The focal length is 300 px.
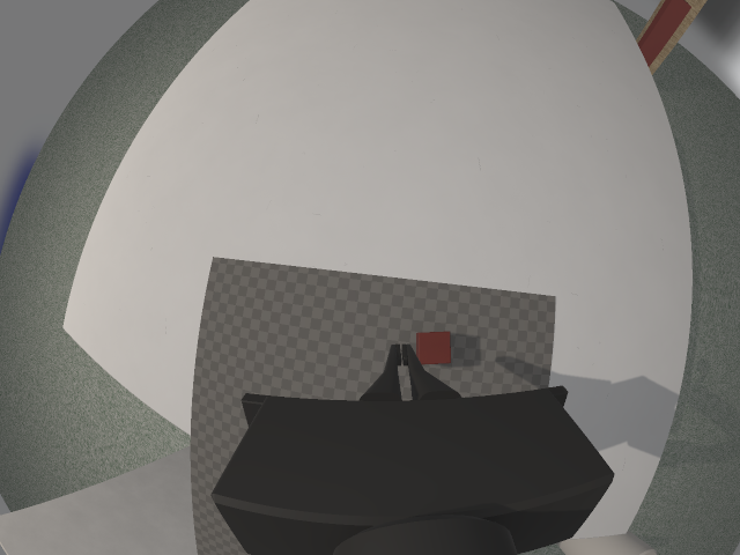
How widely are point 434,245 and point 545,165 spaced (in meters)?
0.153

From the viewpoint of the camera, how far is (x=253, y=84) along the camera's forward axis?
0.308m

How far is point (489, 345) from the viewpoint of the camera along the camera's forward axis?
0.746 ft

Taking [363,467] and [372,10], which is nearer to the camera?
[363,467]

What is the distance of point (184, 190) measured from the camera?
0.927ft

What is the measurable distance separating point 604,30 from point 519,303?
1.989ft

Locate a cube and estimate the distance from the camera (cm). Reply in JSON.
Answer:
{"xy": [434, 347], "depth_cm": 20.8}

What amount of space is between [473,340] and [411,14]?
451 mm

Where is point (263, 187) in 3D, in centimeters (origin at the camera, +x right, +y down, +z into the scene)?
(-10.5, -8.8, 27.3)

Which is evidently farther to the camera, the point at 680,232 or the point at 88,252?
the point at 88,252

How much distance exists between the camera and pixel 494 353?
8.88 inches

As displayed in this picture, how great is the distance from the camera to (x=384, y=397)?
102 mm

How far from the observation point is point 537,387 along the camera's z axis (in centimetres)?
21.6

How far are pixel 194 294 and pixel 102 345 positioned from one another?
0.547 feet

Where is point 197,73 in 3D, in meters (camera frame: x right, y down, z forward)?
(-0.264, -0.311, 0.331)

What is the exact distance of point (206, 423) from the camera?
229 millimetres

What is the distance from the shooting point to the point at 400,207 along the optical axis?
0.844ft

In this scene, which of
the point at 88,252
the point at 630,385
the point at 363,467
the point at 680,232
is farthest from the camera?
the point at 88,252
